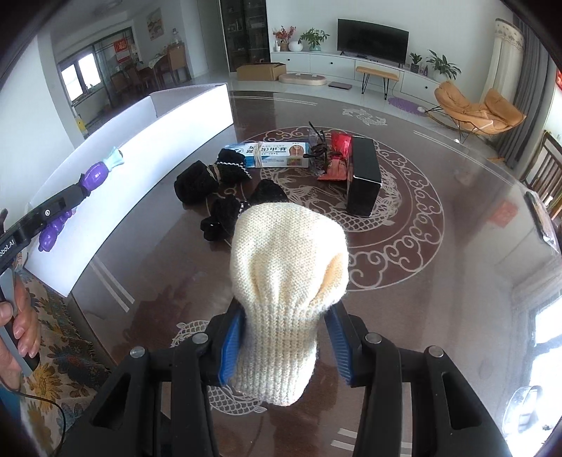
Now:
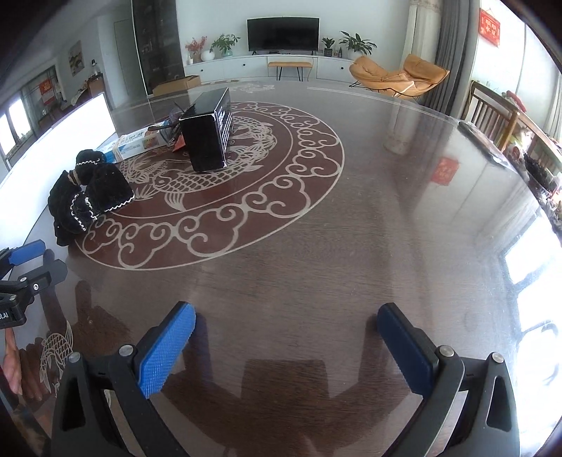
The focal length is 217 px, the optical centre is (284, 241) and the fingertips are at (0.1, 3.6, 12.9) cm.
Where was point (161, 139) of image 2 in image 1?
[306, 163]
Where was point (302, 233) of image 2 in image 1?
[417, 286]
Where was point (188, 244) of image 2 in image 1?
[350, 275]
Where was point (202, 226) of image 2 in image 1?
[358, 264]
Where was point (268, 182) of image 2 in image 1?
[399, 239]
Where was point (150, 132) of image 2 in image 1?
[294, 152]
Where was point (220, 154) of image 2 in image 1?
[371, 207]
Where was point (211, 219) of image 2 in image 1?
[364, 260]
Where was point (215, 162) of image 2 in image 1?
[365, 210]
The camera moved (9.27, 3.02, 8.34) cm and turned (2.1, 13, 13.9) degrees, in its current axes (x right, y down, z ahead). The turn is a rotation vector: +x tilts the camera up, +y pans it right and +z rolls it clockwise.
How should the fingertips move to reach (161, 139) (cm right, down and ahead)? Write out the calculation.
Match in image 1: (306, 163)
Lens distortion: too large to triangulate
Depth ≈ 22.3 cm
Right of the camera ≈ -15.8 cm
Down from the camera ≈ -13.2 cm
Offset = (right, down, depth) − fingertips = (-15.8, -13.2, 22.3) − (0.1, 3.6, 12.9) = (-15.9, -16.8, 9.4) cm
Between the fingers? no
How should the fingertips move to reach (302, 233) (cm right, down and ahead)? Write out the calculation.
Match in image 1: (417, 286)
Lens distortion: too large to triangulate
Depth ≈ 14.6 cm
Right of the camera = (x − centre x) × depth / focal length = (302 − 284) × 14.6 / 217 = 1.2 cm
Down from the camera = (y − centre y) × depth / focal length = (233 − 241) × 14.6 / 217 = -0.5 cm
Offset = (right, down, depth) − fingertips = (1.2, -0.5, 14.6) − (0.1, 3.6, 12.9) = (1.1, -4.1, 1.7) cm
Between the fingers? no
